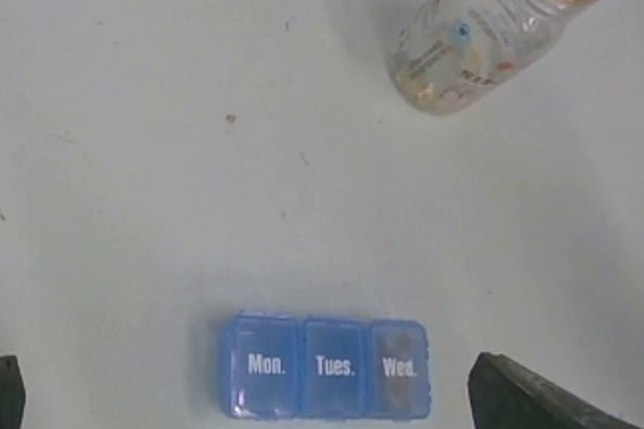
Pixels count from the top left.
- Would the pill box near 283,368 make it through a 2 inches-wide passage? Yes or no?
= Yes
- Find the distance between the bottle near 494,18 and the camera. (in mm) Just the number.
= 309
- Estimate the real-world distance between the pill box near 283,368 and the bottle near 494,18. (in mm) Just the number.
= 163
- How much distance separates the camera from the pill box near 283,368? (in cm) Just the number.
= 28.8
